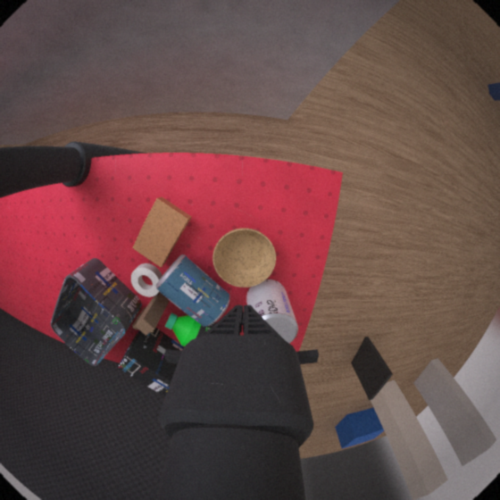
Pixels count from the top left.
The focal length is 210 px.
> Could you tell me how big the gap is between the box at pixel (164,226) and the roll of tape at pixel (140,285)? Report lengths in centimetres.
2.0 cm
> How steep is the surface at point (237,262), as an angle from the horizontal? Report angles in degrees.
0 degrees
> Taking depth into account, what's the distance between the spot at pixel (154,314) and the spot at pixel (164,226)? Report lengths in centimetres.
15.4 cm
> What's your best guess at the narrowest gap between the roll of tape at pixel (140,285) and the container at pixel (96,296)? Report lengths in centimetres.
2.7 cm
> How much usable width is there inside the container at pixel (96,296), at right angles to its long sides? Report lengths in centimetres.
14.7 cm
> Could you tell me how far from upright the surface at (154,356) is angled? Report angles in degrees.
0 degrees
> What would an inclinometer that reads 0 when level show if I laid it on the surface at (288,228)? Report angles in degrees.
0 degrees
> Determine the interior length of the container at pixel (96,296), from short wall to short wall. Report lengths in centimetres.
23.1 cm
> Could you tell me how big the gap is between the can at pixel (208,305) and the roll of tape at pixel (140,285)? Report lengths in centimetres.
1.0 cm
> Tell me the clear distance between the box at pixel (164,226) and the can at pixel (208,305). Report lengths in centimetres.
1.2 cm
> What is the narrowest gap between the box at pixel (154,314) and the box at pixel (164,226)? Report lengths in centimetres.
6.6 cm
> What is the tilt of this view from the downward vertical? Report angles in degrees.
20 degrees
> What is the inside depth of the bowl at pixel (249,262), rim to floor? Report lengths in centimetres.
3.0 cm
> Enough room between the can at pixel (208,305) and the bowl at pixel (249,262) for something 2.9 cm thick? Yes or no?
no
